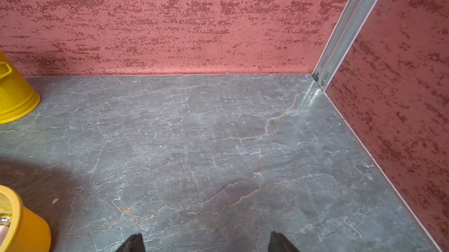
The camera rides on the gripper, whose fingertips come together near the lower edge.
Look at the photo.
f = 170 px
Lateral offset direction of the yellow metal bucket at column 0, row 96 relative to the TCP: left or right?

Looks like left.

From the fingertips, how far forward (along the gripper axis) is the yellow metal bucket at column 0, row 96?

22.2 cm from the fingertips.

